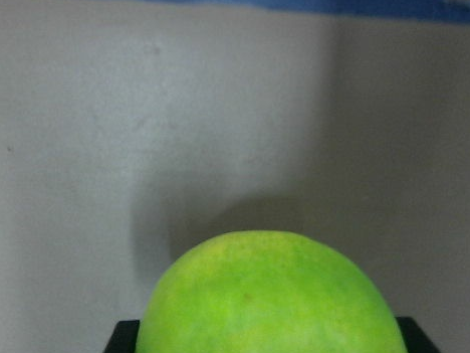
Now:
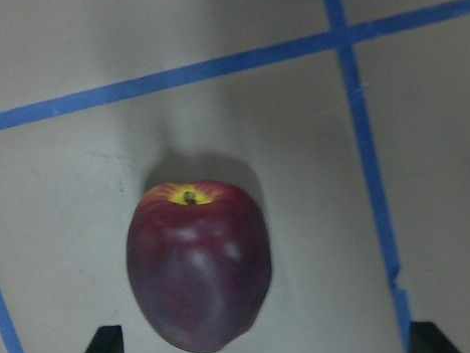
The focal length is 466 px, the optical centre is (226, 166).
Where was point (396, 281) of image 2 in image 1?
out of view
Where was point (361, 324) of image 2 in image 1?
out of view
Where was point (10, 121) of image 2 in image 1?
out of view
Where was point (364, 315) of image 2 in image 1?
out of view
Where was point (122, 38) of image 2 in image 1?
out of view
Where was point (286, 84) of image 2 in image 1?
out of view
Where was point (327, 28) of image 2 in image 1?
out of view
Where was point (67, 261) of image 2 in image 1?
out of view
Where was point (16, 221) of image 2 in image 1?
out of view
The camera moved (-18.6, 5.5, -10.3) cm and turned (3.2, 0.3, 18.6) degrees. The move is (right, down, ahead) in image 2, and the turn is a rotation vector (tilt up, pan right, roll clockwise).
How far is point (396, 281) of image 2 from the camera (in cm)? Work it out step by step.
In image 1: out of view, so can't triangulate
Estimated depth ≈ 28.7 cm
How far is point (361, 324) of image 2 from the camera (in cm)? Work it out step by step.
In image 1: out of view, so can't triangulate
Estimated depth ≈ 29.1 cm
